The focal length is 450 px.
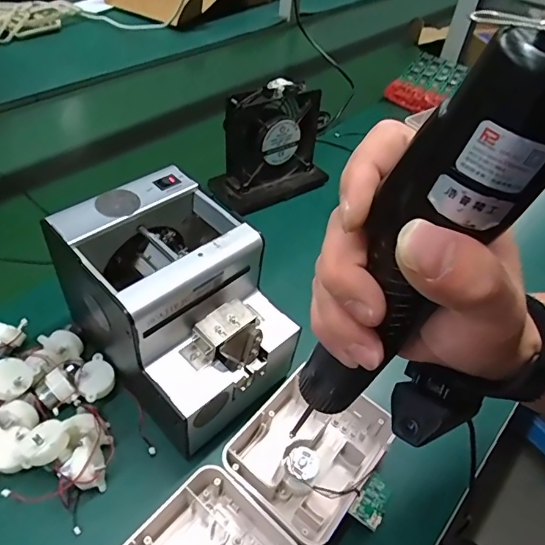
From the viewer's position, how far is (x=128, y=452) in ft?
1.245

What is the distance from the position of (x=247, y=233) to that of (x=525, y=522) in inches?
44.73

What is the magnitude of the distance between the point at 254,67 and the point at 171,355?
1.068 metres

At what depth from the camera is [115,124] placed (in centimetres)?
127.3

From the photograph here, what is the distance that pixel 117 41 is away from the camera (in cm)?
99.5

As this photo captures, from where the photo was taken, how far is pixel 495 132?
0.124 metres

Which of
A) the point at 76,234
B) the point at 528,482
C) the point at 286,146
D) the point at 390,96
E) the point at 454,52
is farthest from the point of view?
the point at 528,482

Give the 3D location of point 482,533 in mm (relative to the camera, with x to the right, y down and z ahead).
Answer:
(509, 632, 1102)

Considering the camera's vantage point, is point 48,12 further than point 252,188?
Yes

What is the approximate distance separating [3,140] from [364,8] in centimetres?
96.3

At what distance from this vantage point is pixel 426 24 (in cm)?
111.5

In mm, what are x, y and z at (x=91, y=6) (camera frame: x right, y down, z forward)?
(-440, -648, 1107)

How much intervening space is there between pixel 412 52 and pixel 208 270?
1010 millimetres

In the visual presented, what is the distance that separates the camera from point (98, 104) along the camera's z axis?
4.028 feet

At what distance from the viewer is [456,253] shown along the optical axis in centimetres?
14.0

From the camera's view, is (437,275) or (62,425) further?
(62,425)

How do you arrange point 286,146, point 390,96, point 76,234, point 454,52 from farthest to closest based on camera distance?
point 454,52, point 390,96, point 286,146, point 76,234

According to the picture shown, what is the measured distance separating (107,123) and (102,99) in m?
0.065

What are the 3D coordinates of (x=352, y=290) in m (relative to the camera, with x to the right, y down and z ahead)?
(0.031, 0.007, 0.176)

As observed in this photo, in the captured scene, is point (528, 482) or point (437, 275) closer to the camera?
point (437, 275)

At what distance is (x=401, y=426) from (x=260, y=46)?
1.151 meters

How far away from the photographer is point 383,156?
0.173 metres

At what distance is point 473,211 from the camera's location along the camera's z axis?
5.51 inches
